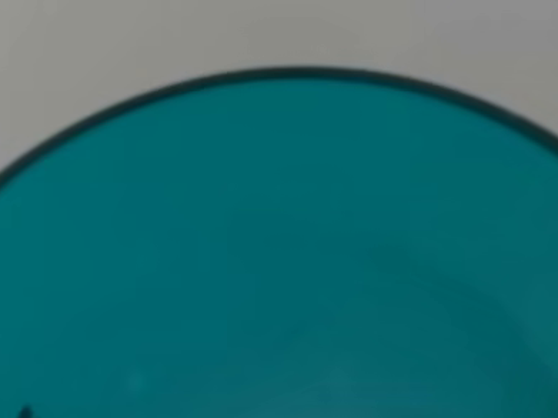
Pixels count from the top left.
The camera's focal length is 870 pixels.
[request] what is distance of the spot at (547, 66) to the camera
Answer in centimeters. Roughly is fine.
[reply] roughly 24 cm
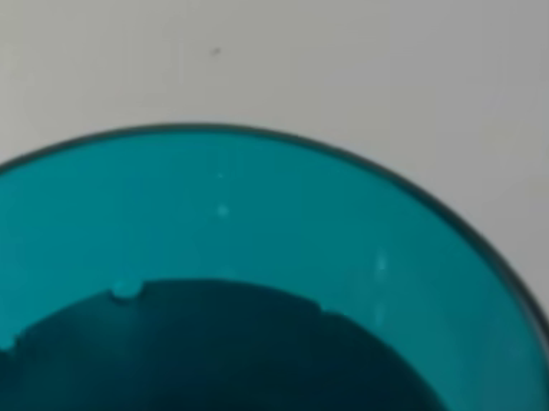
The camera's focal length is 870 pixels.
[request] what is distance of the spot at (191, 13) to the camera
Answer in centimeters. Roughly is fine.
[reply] roughly 29 cm
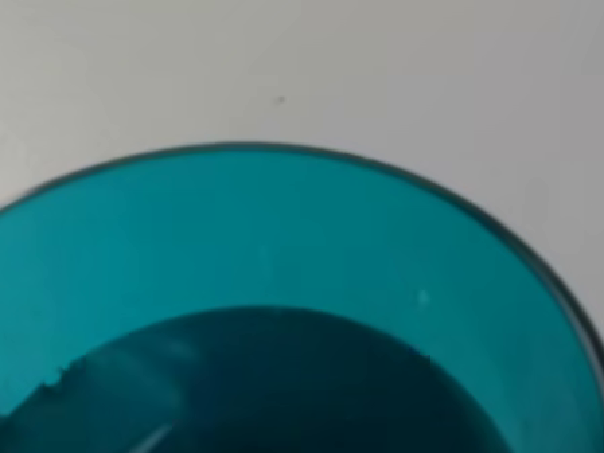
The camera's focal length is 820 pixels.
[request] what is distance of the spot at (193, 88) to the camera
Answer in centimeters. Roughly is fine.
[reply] roughly 28 cm
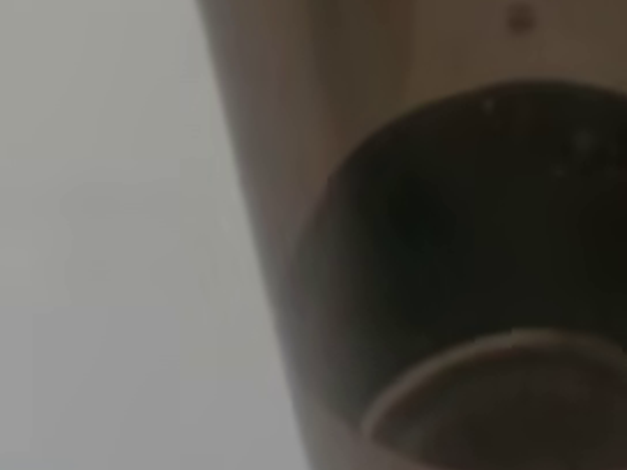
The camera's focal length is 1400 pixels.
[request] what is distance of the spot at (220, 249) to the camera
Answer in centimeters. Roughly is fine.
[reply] roughly 30 cm
